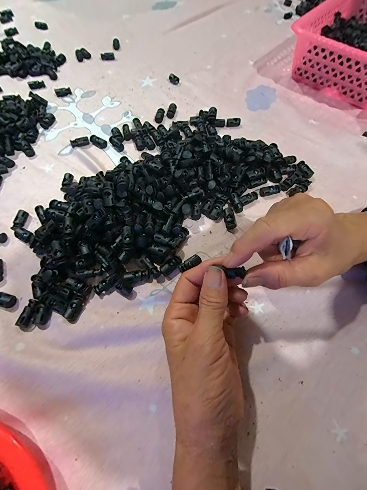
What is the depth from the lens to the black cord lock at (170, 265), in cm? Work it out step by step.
Edge pixels: (161, 274), (180, 257)
Physical span across the line of sight ≈ 3.0 cm
Span in pixels = √((180 - 161)² + (274 - 257)²) = 25 px
Focal length ≈ 210 px
Depth = focal length × physical span / span in pixels = 210 × 3.0 / 25 = 25.2 cm
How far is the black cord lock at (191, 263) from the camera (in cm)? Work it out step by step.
Edge pixels: (179, 270), (200, 257)
Physical span across the line of sight ≈ 2.9 cm
Span in pixels = √((200 - 179)² + (270 - 257)²) = 25 px
Depth = focal length × physical span / span in pixels = 210 × 2.9 / 25 = 24.4 cm
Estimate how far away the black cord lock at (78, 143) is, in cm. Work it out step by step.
Edge pixels: (70, 144), (89, 140)
Physical span across the line of sight ≈ 3.1 cm
Span in pixels = √((89 - 70)² + (144 - 140)²) = 19 px
Depth = focal length × physical span / span in pixels = 210 × 3.1 / 19 = 34.3 cm
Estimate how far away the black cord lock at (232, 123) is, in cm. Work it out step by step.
Edge pixels: (226, 122), (240, 122)
Physical span across the line of sight ≈ 2.5 cm
Span in pixels = 240 - 226 = 14 px
Depth = focal length × physical span / span in pixels = 210 × 2.5 / 14 = 37.5 cm
